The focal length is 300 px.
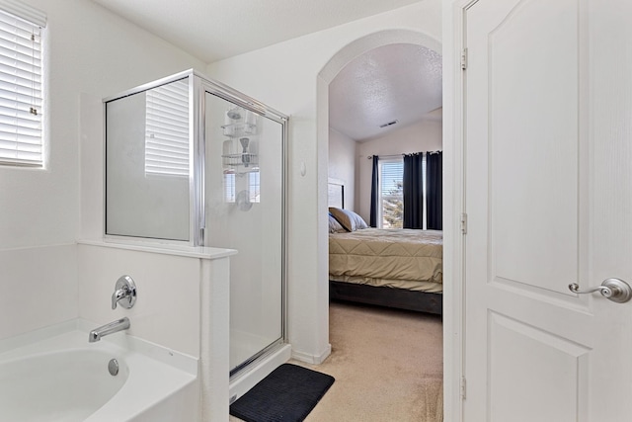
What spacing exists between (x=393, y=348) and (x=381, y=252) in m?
1.03

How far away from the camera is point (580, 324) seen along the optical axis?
37.3 inches

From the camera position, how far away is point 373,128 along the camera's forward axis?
602 centimetres

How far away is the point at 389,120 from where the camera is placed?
5.68 meters

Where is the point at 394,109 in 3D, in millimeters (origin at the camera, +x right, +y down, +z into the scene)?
(1341, -1738, 5137)

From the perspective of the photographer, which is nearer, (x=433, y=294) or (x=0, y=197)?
(x=0, y=197)

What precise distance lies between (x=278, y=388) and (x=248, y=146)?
160cm

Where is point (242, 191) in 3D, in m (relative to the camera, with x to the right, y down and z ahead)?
(-0.50, -0.14, 2.06)

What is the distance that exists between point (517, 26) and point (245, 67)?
6.64 ft

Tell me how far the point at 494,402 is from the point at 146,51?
296 cm

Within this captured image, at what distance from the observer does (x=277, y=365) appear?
218cm

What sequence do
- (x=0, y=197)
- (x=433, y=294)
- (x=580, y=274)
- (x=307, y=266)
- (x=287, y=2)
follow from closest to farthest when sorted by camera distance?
(x=580, y=274), (x=0, y=197), (x=287, y=2), (x=307, y=266), (x=433, y=294)

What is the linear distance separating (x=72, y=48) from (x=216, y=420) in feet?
7.25

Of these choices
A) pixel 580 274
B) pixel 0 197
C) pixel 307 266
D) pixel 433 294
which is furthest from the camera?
pixel 433 294

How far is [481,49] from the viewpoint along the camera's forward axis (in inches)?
50.8

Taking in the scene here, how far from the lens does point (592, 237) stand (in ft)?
3.03

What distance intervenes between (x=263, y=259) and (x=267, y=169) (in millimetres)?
660

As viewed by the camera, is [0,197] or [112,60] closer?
[0,197]

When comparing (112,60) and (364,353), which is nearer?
(112,60)

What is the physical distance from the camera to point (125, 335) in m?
1.58

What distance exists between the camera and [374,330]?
2859 mm

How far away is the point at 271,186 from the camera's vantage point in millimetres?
2240

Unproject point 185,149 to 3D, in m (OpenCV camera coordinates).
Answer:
(-0.74, -0.34, 1.69)
